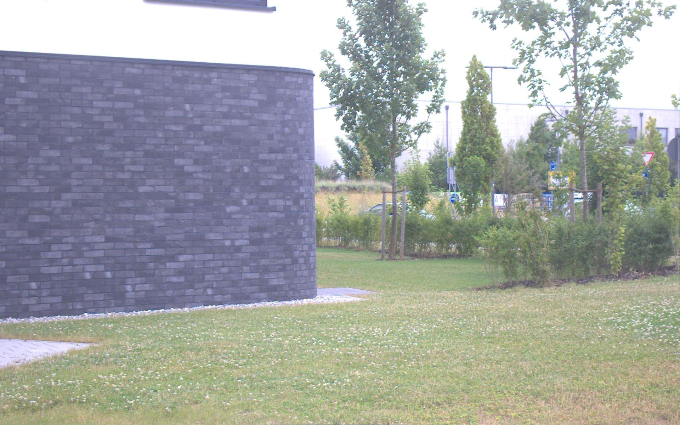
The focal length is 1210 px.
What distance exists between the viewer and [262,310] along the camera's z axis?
46.4 feet

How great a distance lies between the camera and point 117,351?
1073 cm

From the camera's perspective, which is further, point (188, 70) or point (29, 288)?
point (188, 70)

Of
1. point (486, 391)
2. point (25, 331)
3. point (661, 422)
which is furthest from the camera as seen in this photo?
point (25, 331)

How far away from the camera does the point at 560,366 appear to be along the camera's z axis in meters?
9.33

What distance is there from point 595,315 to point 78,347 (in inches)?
208

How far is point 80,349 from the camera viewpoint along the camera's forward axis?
35.9 ft

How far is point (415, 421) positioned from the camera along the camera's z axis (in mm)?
7301

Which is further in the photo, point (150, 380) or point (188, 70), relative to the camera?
point (188, 70)

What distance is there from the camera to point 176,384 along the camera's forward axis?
29.1 feet

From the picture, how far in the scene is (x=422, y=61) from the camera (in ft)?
80.2

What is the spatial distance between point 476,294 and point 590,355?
19.9ft

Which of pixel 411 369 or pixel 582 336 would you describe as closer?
pixel 411 369

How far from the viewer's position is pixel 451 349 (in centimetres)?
1034

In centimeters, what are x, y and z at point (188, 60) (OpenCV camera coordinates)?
(-176, -173, 1430)

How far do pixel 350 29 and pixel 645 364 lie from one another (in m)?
16.5

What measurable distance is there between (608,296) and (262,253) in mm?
4204

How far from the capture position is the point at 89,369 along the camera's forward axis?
31.5ft

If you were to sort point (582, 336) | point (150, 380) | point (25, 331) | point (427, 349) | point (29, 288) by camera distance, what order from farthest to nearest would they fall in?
point (29, 288) → point (25, 331) → point (582, 336) → point (427, 349) → point (150, 380)

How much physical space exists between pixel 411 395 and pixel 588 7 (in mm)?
10503

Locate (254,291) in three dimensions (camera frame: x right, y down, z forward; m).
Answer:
(-1.02, 1.00, 14.73)

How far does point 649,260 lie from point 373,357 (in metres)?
8.71

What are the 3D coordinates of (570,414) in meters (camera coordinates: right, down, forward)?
(1.45, 1.28, 7.56)
